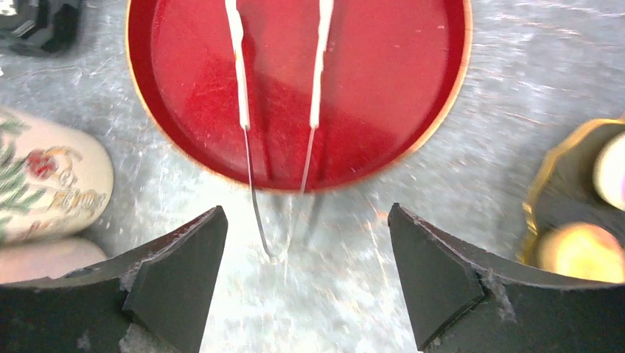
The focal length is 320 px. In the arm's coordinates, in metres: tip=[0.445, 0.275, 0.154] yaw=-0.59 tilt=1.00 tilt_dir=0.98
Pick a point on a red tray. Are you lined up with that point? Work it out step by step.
Red tray: pixel (400, 40)
Spot straight below the gripper: (308, 214)
Offset right in the picture ≈ 0.086 m
Offset up in the picture ≈ 0.162 m
Picture right, in the arm's axes = (cos(yaw), sin(yaw)) = (cos(-0.59), sin(-0.59)) = (0.831, -0.556)
Picture up, in the arm's axes = (-sin(yaw), cos(yaw)) = (0.556, 0.831)
Move = offset right * picture right + offset up * picture up = 0.086 * (0.831, -0.556) + 0.162 * (0.556, 0.831) = (0.162, 0.087) m
Goal = tip + move = (0.445, 0.275) + (0.162, 0.087) = (0.607, 0.362) m
Length of the move = sqrt(0.162^2 + 0.087^2) = 0.184 m
Lined up (within 0.02 m)? 0.184 >= 0.02, so no
